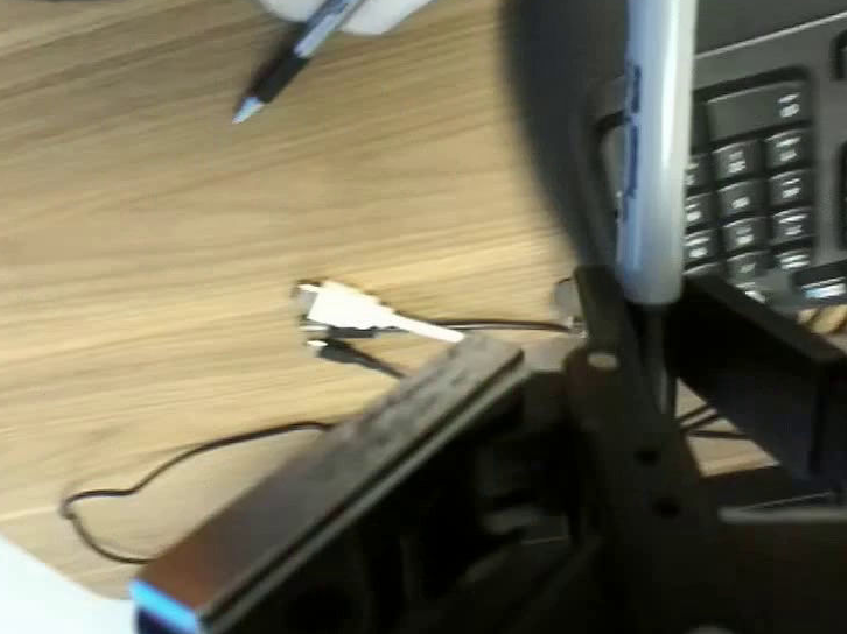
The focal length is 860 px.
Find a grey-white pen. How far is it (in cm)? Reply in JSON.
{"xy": [644, 234], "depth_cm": 15.5}
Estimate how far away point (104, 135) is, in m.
0.323
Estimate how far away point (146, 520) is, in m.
0.567
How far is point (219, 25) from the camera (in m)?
0.291
